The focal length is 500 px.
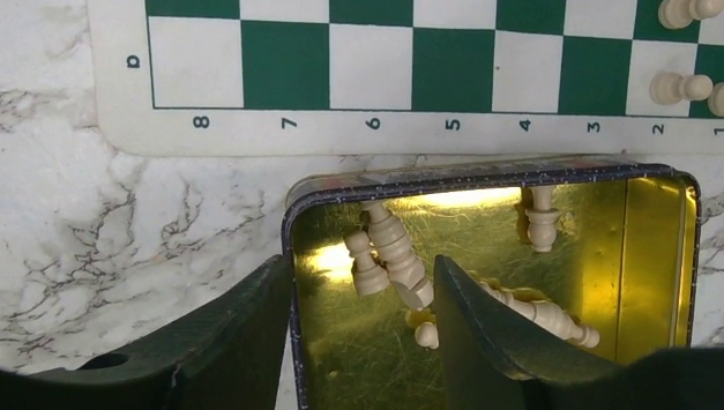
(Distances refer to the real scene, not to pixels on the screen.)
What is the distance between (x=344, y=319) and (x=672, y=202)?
157 mm

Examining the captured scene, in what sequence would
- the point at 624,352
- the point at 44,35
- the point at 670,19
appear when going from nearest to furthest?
the point at 44,35, the point at 670,19, the point at 624,352

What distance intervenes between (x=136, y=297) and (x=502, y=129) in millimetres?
185

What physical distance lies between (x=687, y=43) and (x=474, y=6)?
0.114 metres

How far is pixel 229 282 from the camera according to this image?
0.768 feet

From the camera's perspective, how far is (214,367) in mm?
79

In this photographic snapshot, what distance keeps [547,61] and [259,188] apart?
147mm

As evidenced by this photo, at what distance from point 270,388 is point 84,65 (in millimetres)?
162

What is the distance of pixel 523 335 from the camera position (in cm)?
8.5

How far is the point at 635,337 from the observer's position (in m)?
0.247

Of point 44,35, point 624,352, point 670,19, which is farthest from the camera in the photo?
point 624,352

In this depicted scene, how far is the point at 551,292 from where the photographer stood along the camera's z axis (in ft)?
0.833

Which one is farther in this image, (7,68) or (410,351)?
(410,351)

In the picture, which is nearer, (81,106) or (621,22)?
(81,106)

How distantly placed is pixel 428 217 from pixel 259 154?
0.083 metres

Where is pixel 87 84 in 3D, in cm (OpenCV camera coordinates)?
(-11.2, -4.9, 20.9)

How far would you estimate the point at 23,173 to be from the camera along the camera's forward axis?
213 mm

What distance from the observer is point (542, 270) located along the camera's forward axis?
251 mm

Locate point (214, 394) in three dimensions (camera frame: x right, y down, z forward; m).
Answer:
(-0.023, 0.030, 0.079)

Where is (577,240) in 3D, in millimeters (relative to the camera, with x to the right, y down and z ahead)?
(110, 18, 249)

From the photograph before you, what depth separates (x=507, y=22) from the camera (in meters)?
0.224

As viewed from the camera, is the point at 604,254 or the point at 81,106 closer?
the point at 81,106

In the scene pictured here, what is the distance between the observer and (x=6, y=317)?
22.4cm
